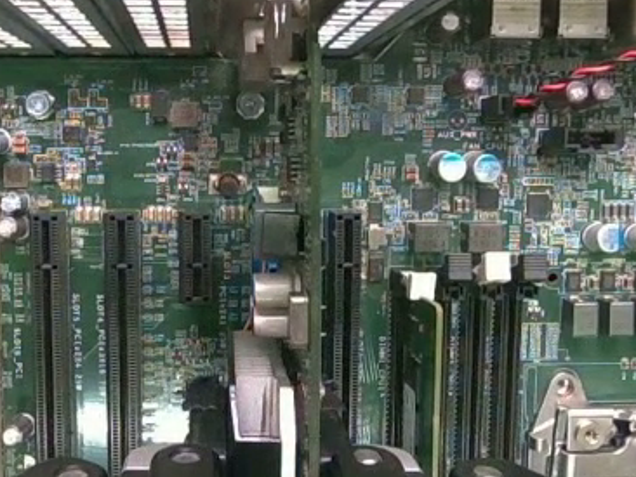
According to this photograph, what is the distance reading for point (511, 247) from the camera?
0.207 m

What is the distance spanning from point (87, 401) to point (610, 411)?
15.2cm

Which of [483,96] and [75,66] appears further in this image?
[483,96]

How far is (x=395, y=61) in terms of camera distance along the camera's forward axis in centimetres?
19.5

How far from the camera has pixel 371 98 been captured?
0.639ft

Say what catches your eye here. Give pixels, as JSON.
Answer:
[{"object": "gpu", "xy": [315, 300]}]

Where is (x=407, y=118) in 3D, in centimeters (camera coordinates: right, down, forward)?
(2.5, -3.4, 19.7)

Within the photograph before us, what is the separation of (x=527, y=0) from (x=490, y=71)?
0.023 metres

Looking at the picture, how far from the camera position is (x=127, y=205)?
18.7 cm

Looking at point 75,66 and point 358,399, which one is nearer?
point 75,66

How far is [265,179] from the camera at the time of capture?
0.193 metres

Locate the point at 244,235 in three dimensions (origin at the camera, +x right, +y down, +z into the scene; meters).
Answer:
(-0.021, -0.001, 0.193)

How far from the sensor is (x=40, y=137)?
0.181m

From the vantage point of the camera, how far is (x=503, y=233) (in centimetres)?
20.1

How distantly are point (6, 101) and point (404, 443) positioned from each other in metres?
0.146

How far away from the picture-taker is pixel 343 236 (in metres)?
0.191

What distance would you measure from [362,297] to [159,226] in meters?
0.062
